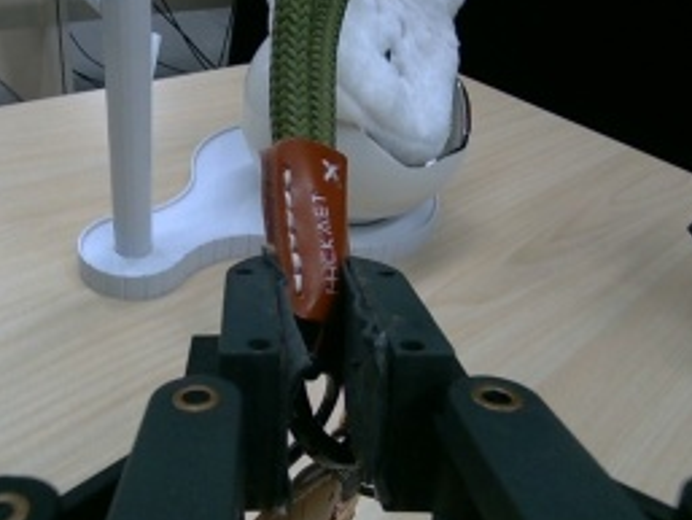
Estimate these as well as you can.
- At what distance from the camera does the white stand at 127,103 appear (cm)? No need to be exact. Format: JSON
- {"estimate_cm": 24}
- the depth at the surface at 135,17 (cm)? No need to be exact. Format: JSON
- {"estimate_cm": 22}
- Depth ordering question: the surface at 410,111 in front of the surface at 459,101 relative to the camera? Format: JSON
- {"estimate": true}
- What is the true 3D distance from the white stand at 127,103 to the surface at 547,378 (cm)? No need to be exact. Format: JSON
- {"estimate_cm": 24}
